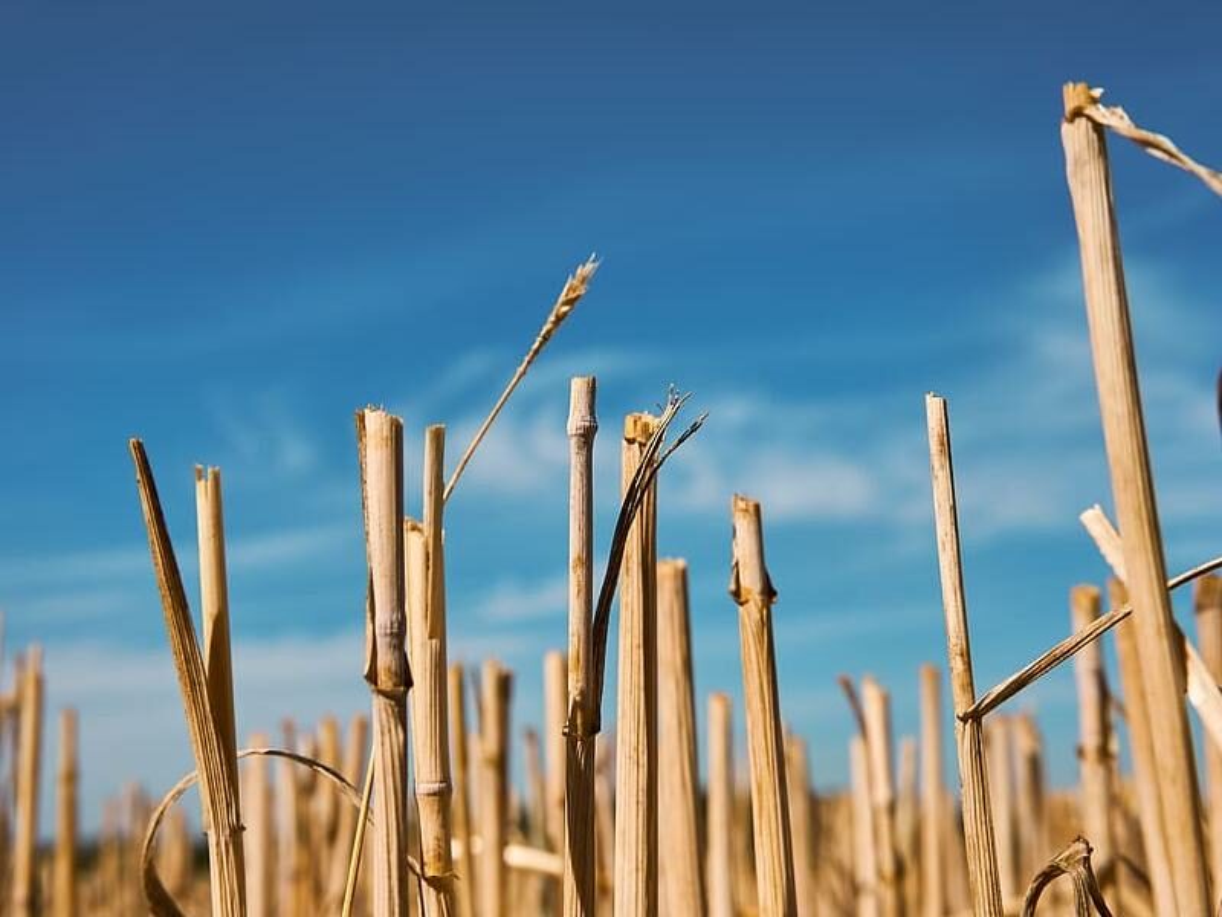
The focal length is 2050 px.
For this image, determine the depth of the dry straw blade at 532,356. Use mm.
roughly 287 mm

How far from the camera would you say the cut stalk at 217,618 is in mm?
roughly 307 mm

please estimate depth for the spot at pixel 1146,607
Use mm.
roughly 240 mm

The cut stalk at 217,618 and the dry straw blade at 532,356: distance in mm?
roughly 65 mm

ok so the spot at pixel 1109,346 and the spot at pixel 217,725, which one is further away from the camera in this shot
the spot at pixel 217,725

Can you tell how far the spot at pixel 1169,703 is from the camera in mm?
roughly 236 mm

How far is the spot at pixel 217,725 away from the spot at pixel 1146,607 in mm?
roughly 137 mm

